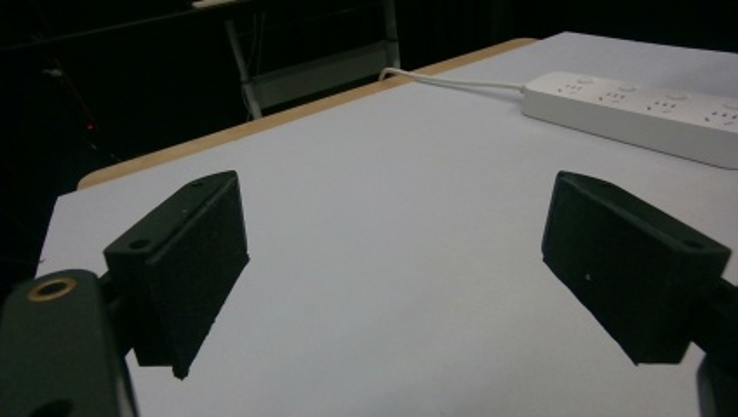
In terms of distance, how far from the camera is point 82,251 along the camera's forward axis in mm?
333

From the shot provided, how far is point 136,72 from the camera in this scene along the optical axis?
5.339 feet

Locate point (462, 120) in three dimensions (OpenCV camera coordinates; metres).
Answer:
(0.108, -0.103, 0.441)

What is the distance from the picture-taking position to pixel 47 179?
1.567 meters

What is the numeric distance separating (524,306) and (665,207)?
0.148 metres

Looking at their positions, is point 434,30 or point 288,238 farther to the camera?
point 434,30

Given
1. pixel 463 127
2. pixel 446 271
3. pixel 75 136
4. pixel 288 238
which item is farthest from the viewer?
pixel 75 136

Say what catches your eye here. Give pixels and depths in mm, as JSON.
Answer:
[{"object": "strip", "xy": [644, 108], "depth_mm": 338}]

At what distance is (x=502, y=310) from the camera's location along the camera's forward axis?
22.5 cm

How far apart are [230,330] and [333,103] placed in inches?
16.16

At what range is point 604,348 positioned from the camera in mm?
197

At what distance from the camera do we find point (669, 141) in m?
0.325

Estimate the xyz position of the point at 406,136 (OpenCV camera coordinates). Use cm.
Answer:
(4.2, -8.2, 42.8)

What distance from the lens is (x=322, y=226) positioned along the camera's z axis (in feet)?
1.033

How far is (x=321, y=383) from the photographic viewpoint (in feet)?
0.667

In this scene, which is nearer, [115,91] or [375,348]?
[375,348]

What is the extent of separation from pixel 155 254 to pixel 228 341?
0.627ft

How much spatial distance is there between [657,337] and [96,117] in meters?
2.069
